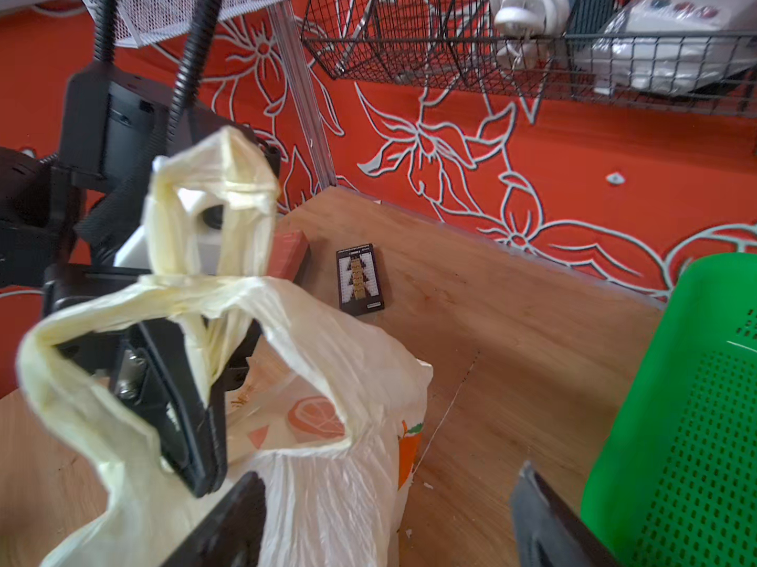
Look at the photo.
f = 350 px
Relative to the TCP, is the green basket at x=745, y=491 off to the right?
yes
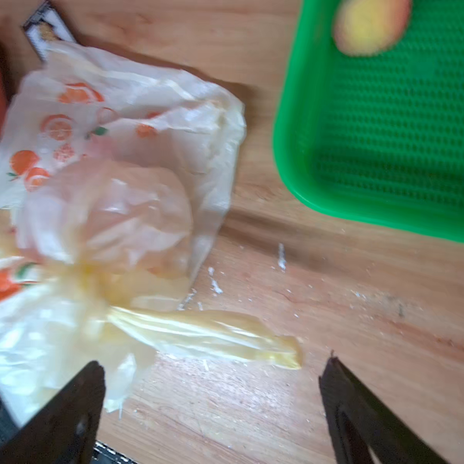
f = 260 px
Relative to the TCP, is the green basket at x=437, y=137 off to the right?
yes
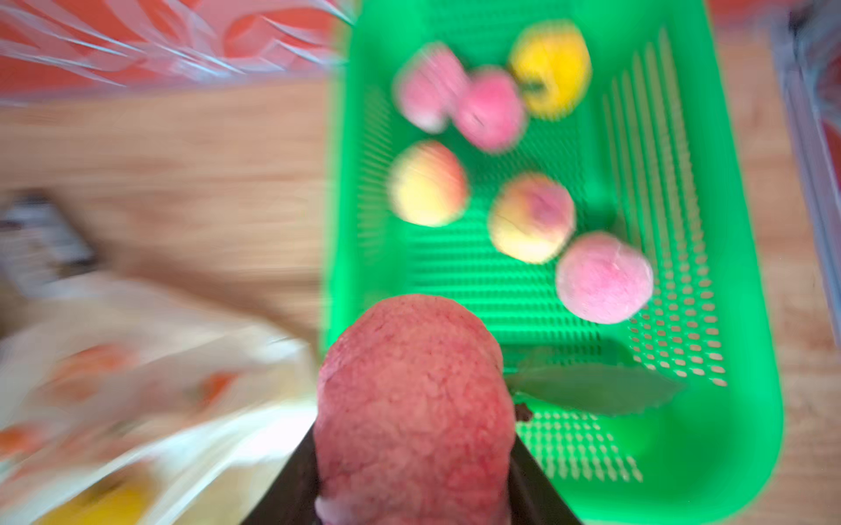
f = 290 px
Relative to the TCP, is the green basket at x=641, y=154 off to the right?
yes
